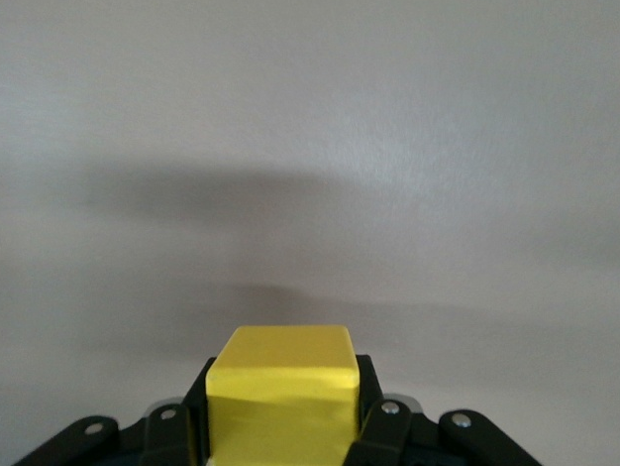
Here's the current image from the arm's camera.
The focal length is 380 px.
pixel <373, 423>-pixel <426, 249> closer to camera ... Pixel <373, 423>.
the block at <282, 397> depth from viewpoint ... 12.5 cm.
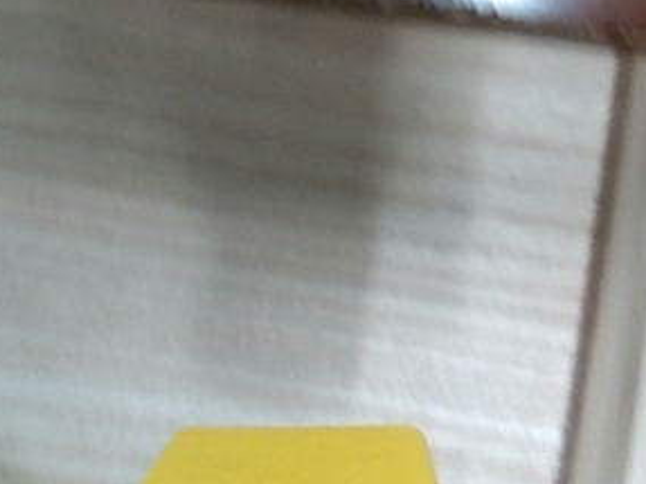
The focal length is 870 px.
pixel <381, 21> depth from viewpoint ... 28.5 cm.
